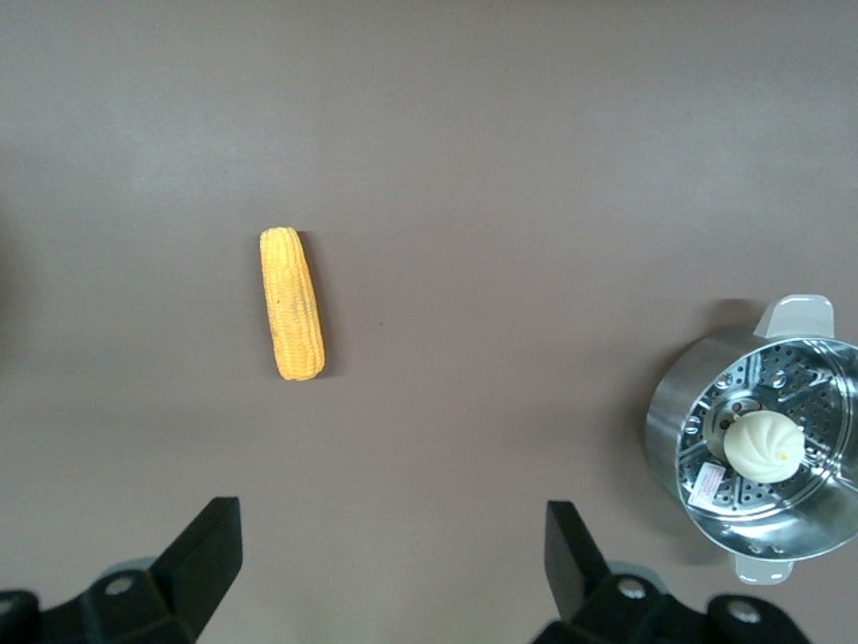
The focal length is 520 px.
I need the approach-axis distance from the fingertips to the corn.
Approx. 35.4 cm
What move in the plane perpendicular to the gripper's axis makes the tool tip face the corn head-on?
12.5 cm to the left / 4.4 cm up
